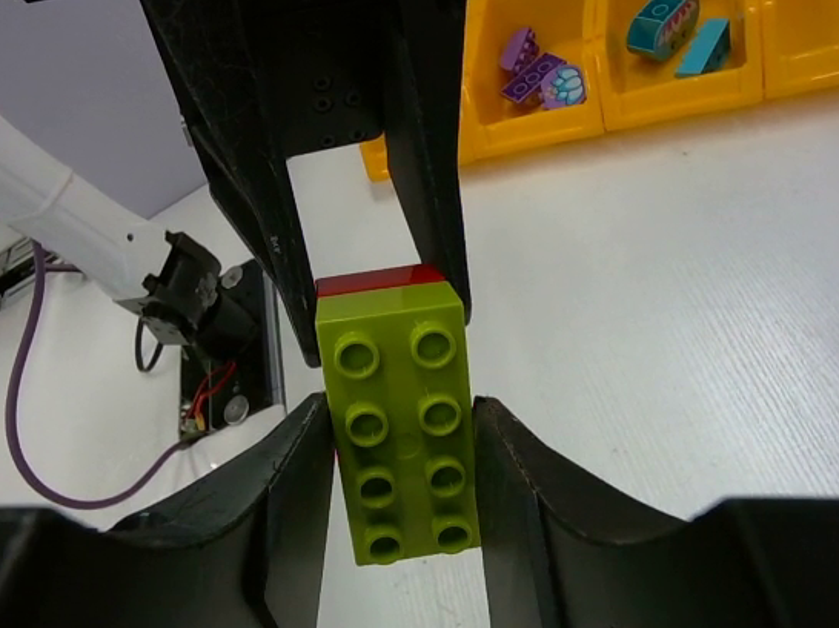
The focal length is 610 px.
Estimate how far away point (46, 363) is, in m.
0.807
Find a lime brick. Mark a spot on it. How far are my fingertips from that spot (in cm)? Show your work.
Where the fingertips would meet: pixel (403, 408), depth ~ 14.9 cm
Lime brick: pixel (397, 464), depth ~ 13.8 cm
Forward = object depth - fingertip depth = 13.8 - 14.9 = -1.1 cm
Right of the fingertips ~ -0.1 cm
Down from the fingertips ~ 1.1 cm
Straight-line distance = sqrt(forward**2 + right**2 + down**2) = sqrt((-1.1)**2 + (-0.1)**2 + 1.1**2) = 1.6 cm
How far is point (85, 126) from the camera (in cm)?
72.6
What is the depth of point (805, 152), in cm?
45.4
